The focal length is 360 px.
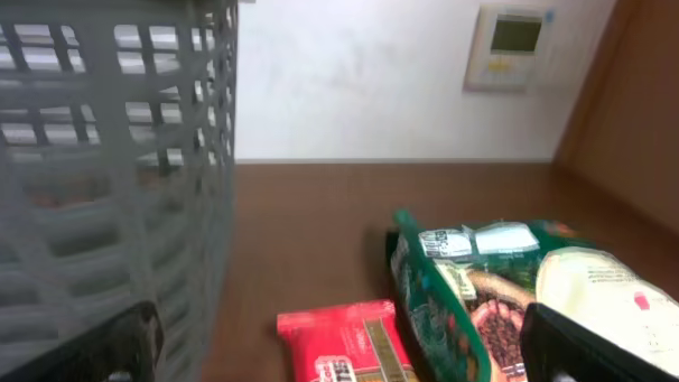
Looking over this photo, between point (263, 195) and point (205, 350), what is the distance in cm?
26.3

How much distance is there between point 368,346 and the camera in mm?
262

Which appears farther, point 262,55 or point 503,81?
point 503,81

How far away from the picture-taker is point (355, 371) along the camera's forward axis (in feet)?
0.795

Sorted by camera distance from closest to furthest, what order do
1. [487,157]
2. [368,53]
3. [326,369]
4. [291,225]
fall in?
[326,369], [291,225], [368,53], [487,157]

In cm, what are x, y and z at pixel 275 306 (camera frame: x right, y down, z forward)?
(-5.9, 10.5, 33.2)

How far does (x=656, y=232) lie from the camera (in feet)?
1.639

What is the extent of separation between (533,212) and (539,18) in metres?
0.313

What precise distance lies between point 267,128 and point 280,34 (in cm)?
14.7

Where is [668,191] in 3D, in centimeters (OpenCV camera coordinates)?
(48.1, 0.0, 52.4)

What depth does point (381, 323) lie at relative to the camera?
0.287 metres

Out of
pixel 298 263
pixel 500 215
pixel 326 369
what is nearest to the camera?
pixel 326 369

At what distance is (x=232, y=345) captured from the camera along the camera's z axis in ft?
0.955

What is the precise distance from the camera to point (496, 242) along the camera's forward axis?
325 millimetres

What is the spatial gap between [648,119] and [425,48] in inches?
14.20

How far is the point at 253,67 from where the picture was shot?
548mm

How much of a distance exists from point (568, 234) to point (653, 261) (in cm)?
19.0

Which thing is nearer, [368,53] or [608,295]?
[608,295]

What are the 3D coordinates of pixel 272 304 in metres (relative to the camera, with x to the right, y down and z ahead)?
(-0.061, 0.104, 0.334)

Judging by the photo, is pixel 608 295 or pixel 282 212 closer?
pixel 608 295

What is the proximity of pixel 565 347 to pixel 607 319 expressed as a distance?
0.243 m

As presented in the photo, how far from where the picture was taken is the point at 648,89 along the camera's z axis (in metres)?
0.553

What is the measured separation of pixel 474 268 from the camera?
305mm
